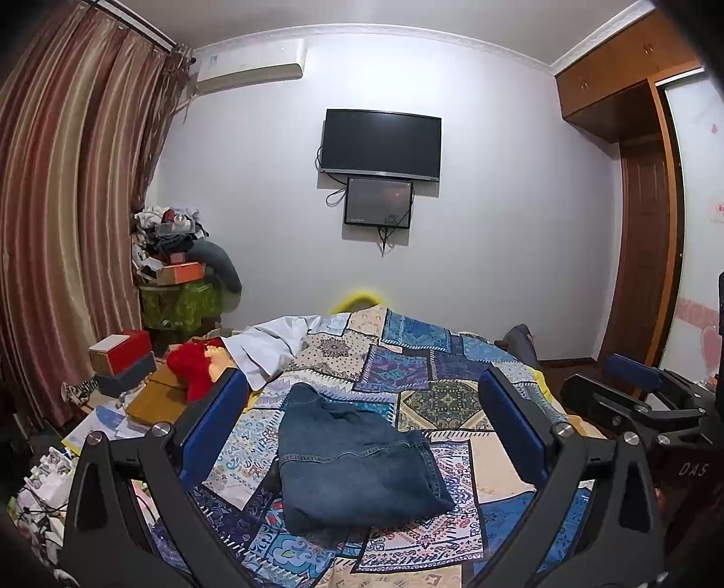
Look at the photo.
### Depth reading at the small screen at (378, 202), in cm? If it isn't there, say "missing".
163 centimetres.

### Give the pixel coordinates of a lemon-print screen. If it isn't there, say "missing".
missing

